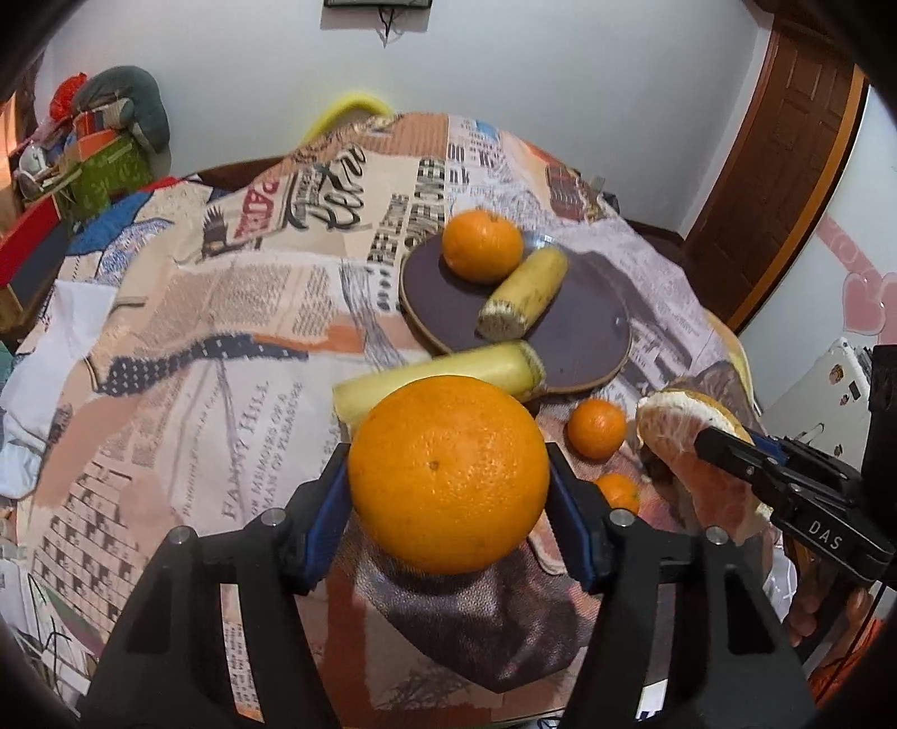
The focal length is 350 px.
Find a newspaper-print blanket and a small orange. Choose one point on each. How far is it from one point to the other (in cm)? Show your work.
Newspaper-print blanket: at (197, 411), depth ≈ 15.9 cm
Small orange: at (481, 244), depth ≈ 25.1 cm
Offset across the image ≈ 20.6 cm
Depth offset = 25.1 − 15.9 = 9.2 cm
Straight-line distance = √(offset across the image² + depth offset²) = √(20.6² + 9.2²) = 22.6 cm
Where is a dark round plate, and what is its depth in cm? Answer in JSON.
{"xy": [581, 337], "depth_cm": 26.5}
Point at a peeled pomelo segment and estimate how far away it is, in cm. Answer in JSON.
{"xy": [671, 419], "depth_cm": 17.4}
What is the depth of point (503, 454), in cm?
8.9
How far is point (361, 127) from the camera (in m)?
0.528
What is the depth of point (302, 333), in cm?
21.5
